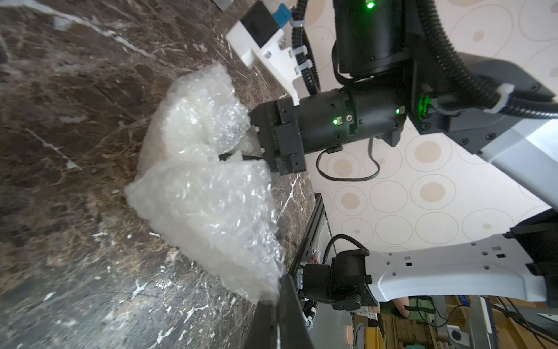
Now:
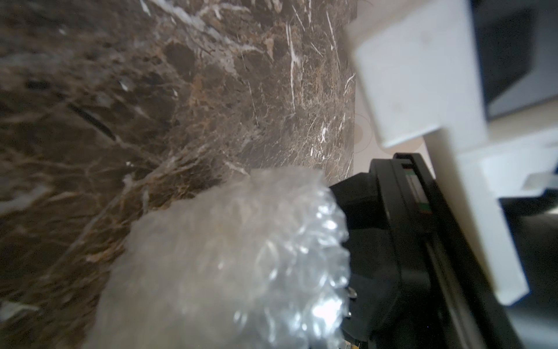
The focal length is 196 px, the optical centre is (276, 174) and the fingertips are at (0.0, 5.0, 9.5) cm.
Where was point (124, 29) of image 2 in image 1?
[116, 57]
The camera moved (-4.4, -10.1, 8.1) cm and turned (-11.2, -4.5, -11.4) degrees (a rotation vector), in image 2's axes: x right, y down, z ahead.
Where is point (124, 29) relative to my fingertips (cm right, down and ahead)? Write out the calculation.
Match in image 1: (116, 57)
Lens distortion: small, but non-square pixels can throw off triangulation
Estimated depth ≈ 7.8 cm
Right of the camera ≈ -6.1 cm
Down from the camera ≈ -5.4 cm
From the fingertips = (right, down, depth) - fingertips = (-6.1, -5.4, 7.8) - (0.0, 5.0, 9.5) = (-6.1, -10.4, -1.7) cm
Between the fingers? no
